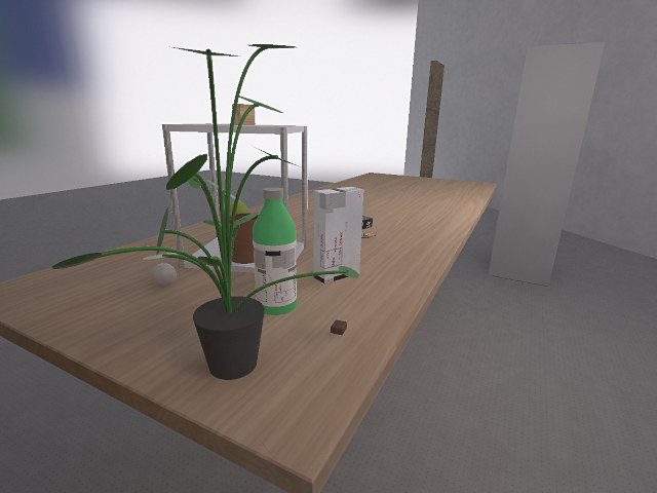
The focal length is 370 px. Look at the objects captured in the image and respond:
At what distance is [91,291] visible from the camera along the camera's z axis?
65.7 cm

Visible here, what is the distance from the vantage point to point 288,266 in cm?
57.4

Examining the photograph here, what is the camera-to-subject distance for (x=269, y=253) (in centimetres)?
55.6

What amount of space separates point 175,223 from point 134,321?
0.23 metres

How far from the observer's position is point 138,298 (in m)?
0.64

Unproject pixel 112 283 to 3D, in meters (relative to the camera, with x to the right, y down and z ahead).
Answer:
(-0.398, 0.069, 0.687)

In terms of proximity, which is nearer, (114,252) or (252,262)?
(114,252)

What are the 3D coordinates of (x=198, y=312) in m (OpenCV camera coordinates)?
(-0.154, 0.079, 0.442)

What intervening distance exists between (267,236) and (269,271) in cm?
5.5

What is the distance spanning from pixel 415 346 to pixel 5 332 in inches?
53.66

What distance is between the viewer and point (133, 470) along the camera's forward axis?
1.00m

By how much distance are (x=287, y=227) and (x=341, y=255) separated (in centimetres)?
18.0

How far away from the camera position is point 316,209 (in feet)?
2.23

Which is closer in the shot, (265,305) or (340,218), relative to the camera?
(265,305)

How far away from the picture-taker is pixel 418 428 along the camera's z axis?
45.62 inches

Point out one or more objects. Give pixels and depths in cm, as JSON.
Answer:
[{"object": "bottle", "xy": [275, 254], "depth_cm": 55.7}, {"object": "ball", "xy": [163, 274], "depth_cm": 65.7}, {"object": "box", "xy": [337, 231], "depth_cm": 68.7}]

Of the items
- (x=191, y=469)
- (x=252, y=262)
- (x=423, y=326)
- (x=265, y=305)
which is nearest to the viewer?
(x=265, y=305)

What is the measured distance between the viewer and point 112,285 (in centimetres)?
68.3
